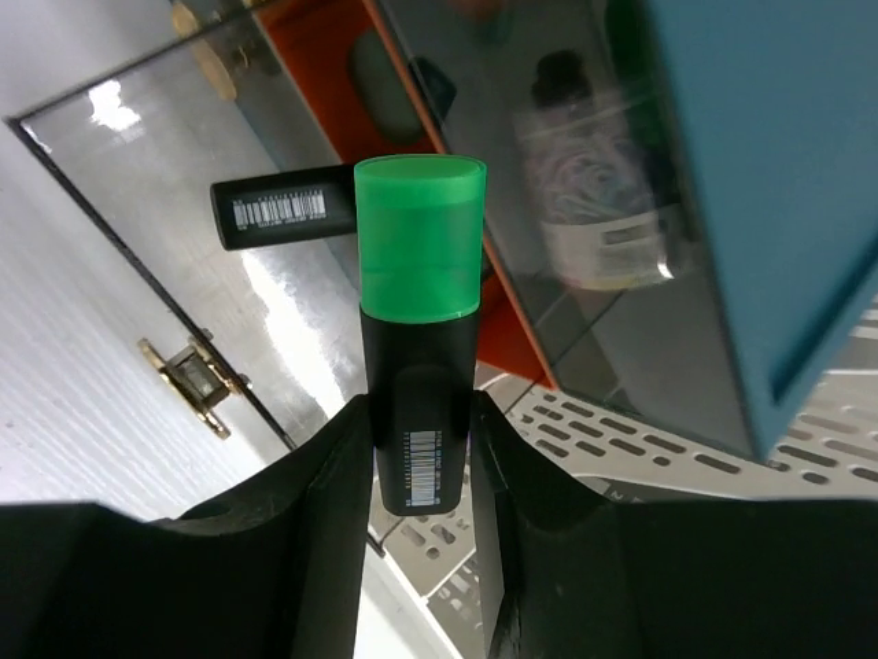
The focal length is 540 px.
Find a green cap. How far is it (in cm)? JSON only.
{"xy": [419, 202], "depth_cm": 10.2}
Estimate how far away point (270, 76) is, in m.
0.214
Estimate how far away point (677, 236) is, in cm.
12.4
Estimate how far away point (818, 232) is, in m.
0.148
